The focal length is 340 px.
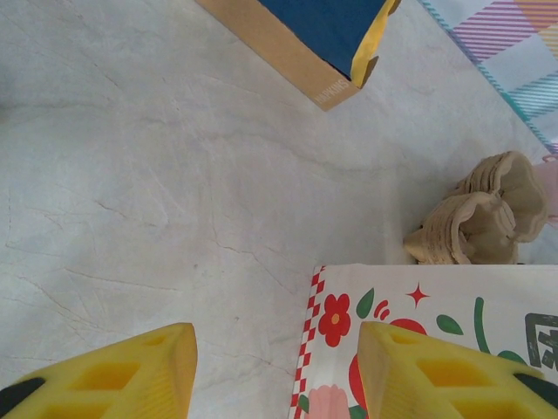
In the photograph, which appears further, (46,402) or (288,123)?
(288,123)

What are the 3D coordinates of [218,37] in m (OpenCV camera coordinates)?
(-0.055, -0.171, 0.337)

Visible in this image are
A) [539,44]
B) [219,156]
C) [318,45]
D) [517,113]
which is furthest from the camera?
[517,113]

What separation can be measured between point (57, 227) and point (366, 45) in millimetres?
370

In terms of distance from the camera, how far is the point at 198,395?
0.281 meters

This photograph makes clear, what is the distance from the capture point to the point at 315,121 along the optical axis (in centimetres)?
38.5

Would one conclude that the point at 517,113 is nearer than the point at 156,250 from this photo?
No

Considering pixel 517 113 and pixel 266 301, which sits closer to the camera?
pixel 266 301

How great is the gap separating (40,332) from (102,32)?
0.780 feet

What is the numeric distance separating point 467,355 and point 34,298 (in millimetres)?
266

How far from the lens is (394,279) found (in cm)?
25.9

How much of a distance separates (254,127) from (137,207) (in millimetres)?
139

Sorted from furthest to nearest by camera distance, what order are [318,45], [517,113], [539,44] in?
[517,113]
[539,44]
[318,45]

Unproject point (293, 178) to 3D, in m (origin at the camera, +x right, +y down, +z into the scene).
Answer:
(0.020, -0.033, 0.359)

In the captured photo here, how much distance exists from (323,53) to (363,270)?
0.711ft

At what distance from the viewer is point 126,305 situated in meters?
0.264

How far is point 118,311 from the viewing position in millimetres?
260

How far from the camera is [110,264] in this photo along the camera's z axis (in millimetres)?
262

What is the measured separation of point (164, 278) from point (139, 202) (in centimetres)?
6.6

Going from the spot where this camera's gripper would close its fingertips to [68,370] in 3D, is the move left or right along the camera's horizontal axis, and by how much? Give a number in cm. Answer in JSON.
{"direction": "left", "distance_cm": 4.1}

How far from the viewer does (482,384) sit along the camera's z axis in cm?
6.2

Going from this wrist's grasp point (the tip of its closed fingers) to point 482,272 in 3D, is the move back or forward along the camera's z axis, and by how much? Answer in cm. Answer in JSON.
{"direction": "forward", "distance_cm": 11.1}

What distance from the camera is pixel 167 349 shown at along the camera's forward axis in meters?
0.073

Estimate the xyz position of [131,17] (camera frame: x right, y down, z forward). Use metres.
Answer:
(-0.125, -0.168, 0.296)

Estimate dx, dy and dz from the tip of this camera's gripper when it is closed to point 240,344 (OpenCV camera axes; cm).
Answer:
(-3.1, 8.4, 21.3)

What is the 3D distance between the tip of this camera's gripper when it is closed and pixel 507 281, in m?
0.164

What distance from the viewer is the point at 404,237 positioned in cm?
43.1
